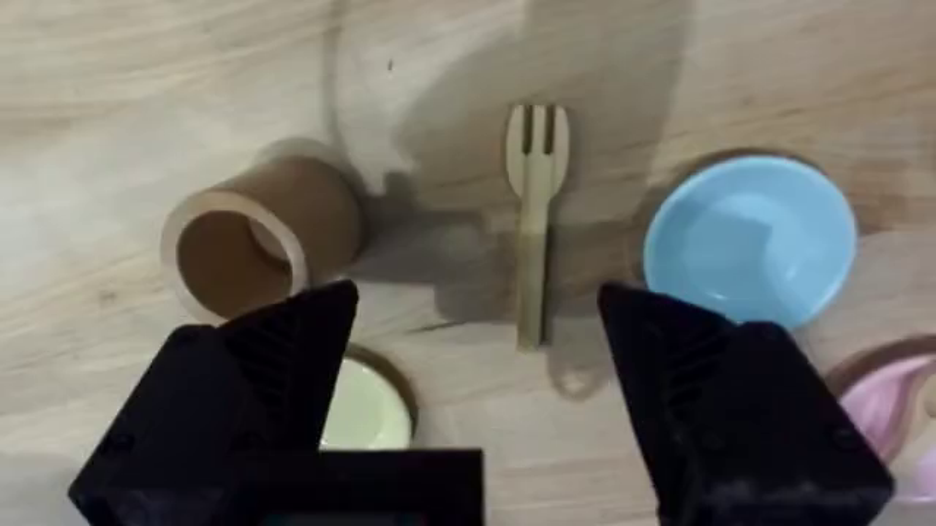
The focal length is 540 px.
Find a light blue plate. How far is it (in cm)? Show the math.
Location: (752, 235)
Edge pixels: (665, 204), (849, 271)
Size in the image = √((849 − 665)² + (271 − 204)²) = 196 px
True size ≈ 7.7 cm
Depth = focal length × true size / size in the image = 540 × 7.7 / 196 = 21.2 cm
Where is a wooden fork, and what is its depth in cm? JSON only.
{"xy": [537, 129], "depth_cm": 21.1}
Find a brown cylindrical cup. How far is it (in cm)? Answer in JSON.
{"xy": [297, 228], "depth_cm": 18.6}
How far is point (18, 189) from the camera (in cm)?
25.7
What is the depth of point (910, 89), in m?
0.19
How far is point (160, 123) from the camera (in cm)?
23.5
